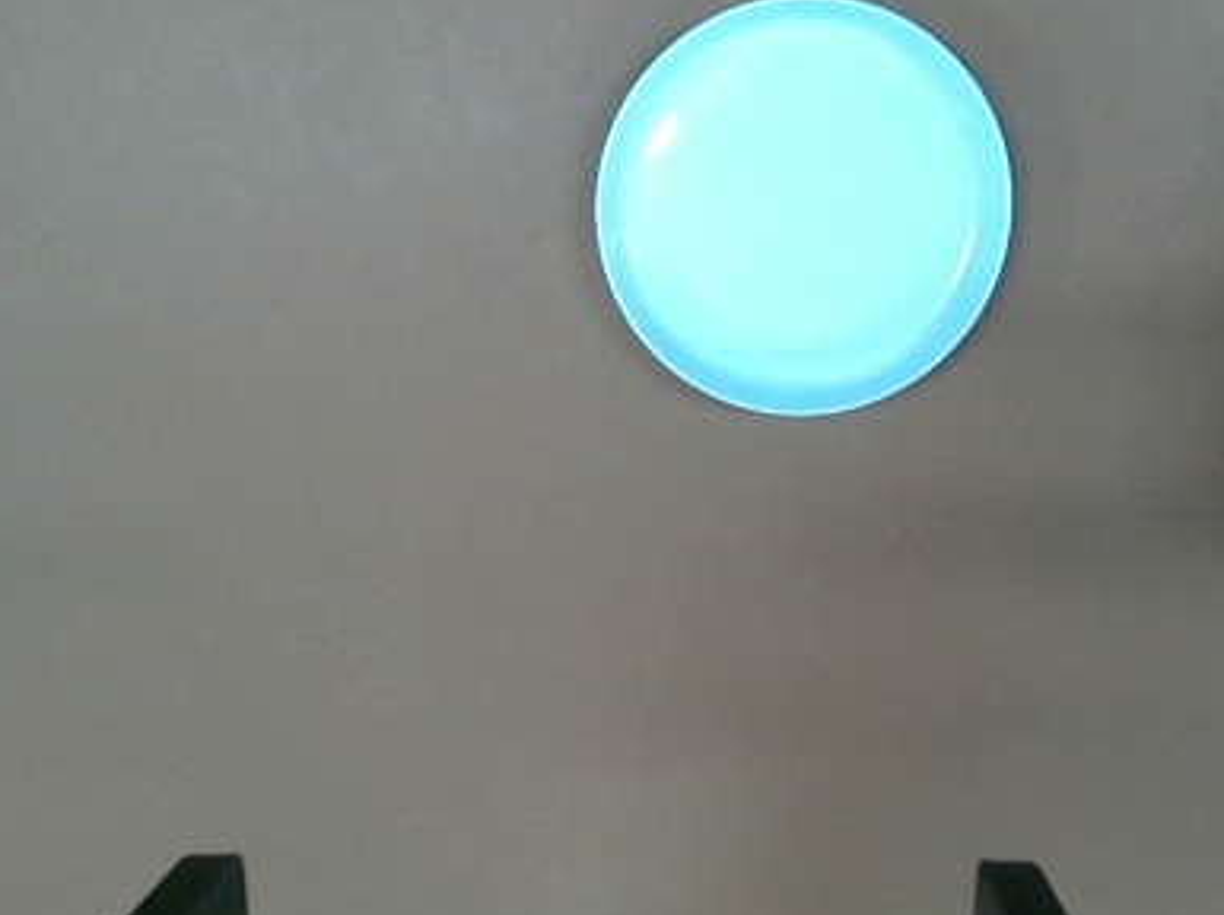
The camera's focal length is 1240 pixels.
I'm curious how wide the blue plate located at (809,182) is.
18.6 cm
